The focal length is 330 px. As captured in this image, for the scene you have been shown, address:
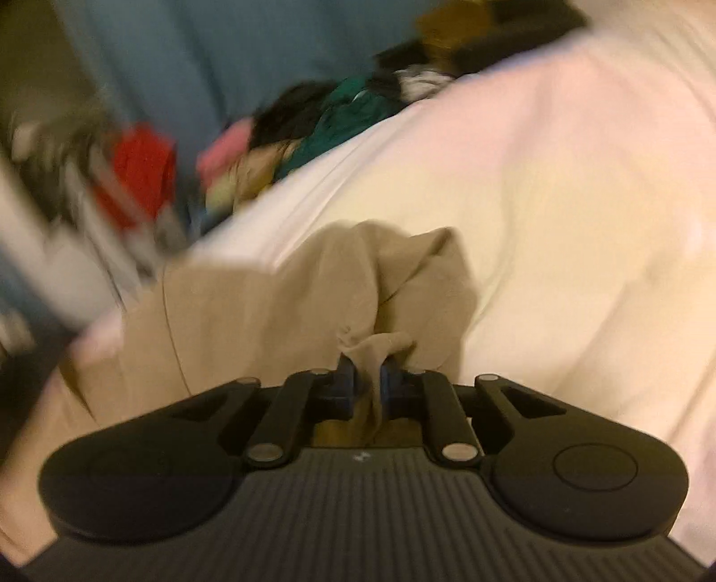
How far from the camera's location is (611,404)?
0.105 metres

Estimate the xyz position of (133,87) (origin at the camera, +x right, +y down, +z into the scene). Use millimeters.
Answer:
(-840, -694, 841)

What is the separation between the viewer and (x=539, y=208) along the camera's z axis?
19.7 cm

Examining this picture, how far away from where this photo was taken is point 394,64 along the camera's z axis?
3.942 feet

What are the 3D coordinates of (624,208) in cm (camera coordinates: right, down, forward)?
(16.7, -4.5, 16.1)

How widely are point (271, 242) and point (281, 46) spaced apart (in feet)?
3.811

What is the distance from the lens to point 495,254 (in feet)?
0.623

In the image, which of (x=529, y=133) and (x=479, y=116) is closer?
(x=529, y=133)

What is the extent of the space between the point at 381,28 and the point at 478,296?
4.794 ft

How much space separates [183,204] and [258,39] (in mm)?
696

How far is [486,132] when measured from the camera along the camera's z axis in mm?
272

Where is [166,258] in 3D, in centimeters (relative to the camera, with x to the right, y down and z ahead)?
(-64.1, -6.3, 94.3)

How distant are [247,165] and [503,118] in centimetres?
87.2

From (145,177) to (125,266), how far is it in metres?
0.316

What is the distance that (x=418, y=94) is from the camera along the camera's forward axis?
0.925m

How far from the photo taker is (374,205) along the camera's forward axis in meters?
0.254

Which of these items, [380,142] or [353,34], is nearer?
[380,142]

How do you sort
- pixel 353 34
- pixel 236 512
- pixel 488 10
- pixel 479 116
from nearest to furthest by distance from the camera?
pixel 236 512, pixel 479 116, pixel 488 10, pixel 353 34

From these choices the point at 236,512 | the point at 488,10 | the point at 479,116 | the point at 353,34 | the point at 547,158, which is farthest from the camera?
the point at 353,34

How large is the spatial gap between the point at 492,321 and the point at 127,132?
1.307 meters

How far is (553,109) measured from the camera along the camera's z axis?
0.252 meters

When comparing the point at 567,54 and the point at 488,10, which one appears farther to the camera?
the point at 488,10

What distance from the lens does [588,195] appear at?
0.182m
